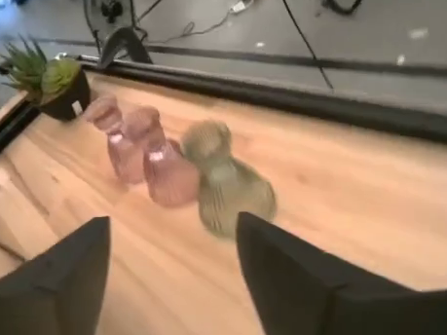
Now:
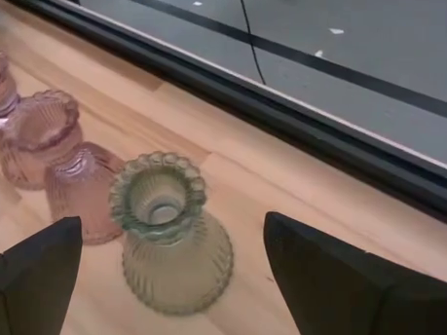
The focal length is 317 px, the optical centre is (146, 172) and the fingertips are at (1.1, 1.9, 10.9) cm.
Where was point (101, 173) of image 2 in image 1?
[177, 157]
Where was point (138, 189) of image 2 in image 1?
[195, 144]
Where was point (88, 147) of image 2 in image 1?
[167, 141]
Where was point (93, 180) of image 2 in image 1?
[172, 161]
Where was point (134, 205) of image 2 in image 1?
[195, 156]
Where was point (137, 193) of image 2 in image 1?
[195, 146]
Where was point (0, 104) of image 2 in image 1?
[113, 126]
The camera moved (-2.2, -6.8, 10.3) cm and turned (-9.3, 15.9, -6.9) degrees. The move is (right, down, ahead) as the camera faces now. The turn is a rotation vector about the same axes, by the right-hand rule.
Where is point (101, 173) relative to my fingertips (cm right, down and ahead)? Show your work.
Match in image 1: (177, 157)
Lens distortion: small
Corrected for the turn = (177, 157) rotated by (9.3, -15.9, 6.9) degrees = (93, 102)
Shift in y = 102 - 173 = -71 px
Pixels from centre = 102 - 172 = -70 px
Depth = (focal length * move down - pixels from centre * move ahead) / shift = (317 * (-6.8) - (-70) * 10.3) / (-71) = (-2155.6 - (-721)) / (-71) = -1434.6 / (-71) = 20.2 cm
Right of the camera = (x - centre x) * depth / focal length = (101 - 146) * 20.2 / 317 = -2.9 cm
Down from the camera = (y - centre y) * depth / focal length = (173 - 172) * 20.2 / 317 = 0.1 cm
From the fingertips = (right, down, depth) - fingertips = (-2.9, 0.1, 20.2) - (1.1, 1.9, 10.9) = (-4.0, -1.8, 9.3) cm
Between the fingers? no
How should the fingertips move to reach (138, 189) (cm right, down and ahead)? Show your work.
Match in image 1: (195, 144)
Lens distortion: small
Corrected for the turn = (195, 144) rotated by (9.3, -15.9, 6.9) degrees = (113, 92)
Shift in y = 92 - 189 = -97 px
Pixels from centre = 92 - 172 = -80 px
Depth = (focal length * move down - pixels from centre * move ahead) / shift = (317 * (-6.8) - (-80) * 10.3) / (-97) = (-2155.6 - (-824)) / (-97) = -1331.6 / (-97) = 13.7 cm
Right of the camera = (x - centre x) * depth / focal length = (138 - 146) * 13.7 / 317 = -0.3 cm
Down from the camera = (y - centre y) * depth / focal length = (189 - 172) * 13.7 / 317 = 0.7 cm
From the fingertips = (right, down, depth) - fingertips = (-0.3, 0.7, 13.7) - (1.1, 1.9, 10.9) = (-1.4, -1.2, 2.8) cm
Between the fingers? no
